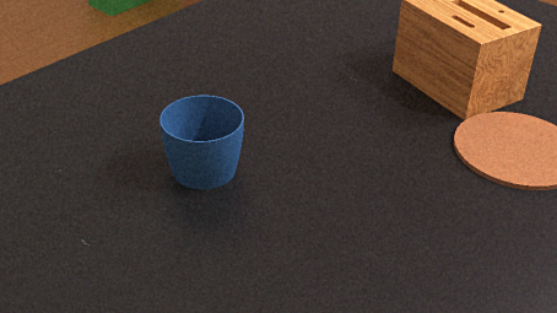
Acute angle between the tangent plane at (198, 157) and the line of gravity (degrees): 5 degrees
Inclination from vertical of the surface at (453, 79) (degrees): 0 degrees
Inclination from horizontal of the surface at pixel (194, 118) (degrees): 84 degrees
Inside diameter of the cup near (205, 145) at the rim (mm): 56mm
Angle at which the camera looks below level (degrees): 37 degrees
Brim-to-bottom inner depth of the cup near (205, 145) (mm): 41mm
